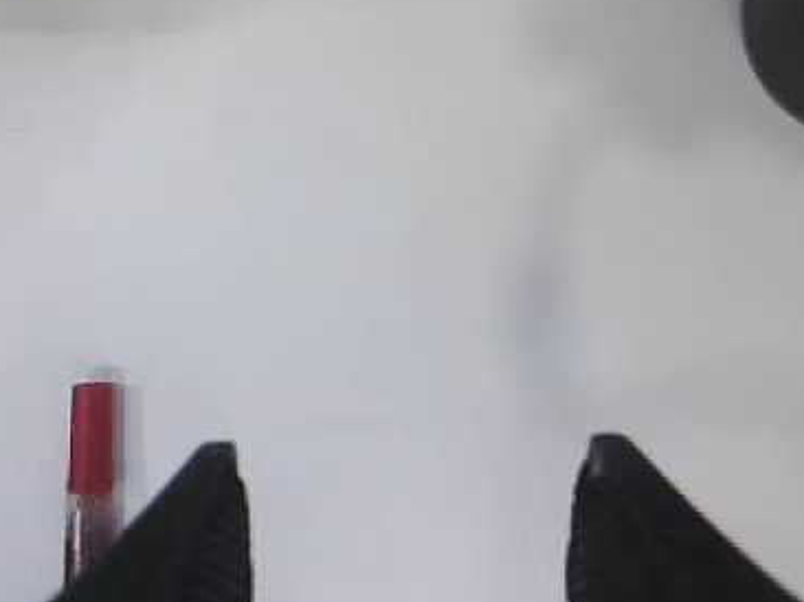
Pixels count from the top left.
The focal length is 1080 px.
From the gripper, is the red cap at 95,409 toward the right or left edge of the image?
left
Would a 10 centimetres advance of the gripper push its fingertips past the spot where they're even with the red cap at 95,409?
no
